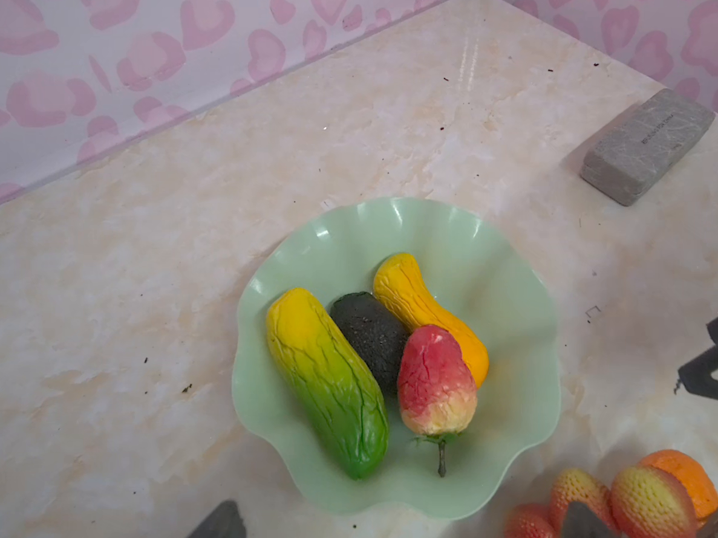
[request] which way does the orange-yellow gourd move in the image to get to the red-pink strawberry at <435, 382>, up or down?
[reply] down
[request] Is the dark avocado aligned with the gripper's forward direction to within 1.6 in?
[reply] no
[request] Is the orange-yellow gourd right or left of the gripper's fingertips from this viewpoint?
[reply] right
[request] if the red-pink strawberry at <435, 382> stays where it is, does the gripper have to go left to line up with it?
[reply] no
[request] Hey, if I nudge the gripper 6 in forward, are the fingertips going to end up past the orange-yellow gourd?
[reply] no
